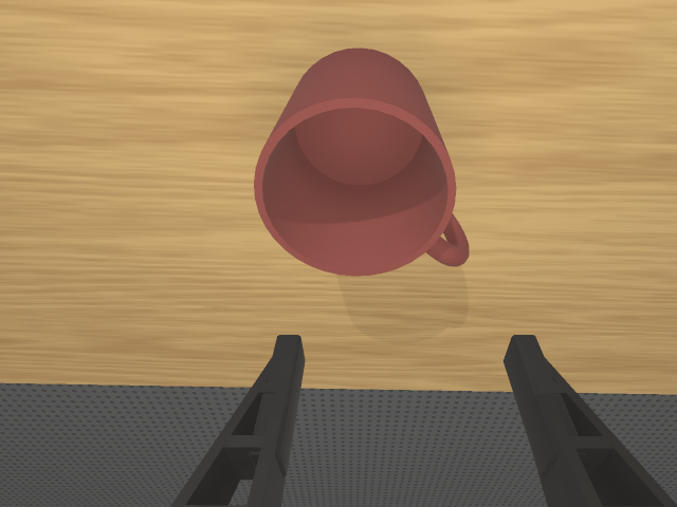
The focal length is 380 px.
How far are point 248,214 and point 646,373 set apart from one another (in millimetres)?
368

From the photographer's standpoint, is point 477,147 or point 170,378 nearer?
point 477,147

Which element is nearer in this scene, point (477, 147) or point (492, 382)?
point (477, 147)

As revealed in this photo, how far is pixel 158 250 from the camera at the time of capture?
26.8cm

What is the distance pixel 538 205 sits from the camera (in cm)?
22.5

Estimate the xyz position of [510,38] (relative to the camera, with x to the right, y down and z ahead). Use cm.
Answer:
(8.1, -10.1, 17.2)

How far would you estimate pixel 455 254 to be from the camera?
168 mm

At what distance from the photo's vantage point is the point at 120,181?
0.236 metres

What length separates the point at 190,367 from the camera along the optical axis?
349 mm

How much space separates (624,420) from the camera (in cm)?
201.3

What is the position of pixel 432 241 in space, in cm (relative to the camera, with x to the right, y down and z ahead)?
(3.8, -0.5, 15.0)

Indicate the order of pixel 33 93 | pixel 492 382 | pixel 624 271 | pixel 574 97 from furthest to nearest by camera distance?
1. pixel 492 382
2. pixel 624 271
3. pixel 33 93
4. pixel 574 97

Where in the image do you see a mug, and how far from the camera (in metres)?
(359, 170), 0.216 metres

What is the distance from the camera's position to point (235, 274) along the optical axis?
0.277 meters

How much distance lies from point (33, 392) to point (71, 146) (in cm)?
246.3

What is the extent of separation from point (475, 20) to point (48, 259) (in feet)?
0.994

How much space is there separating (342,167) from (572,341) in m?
0.243

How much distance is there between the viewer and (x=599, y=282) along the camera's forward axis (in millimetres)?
260
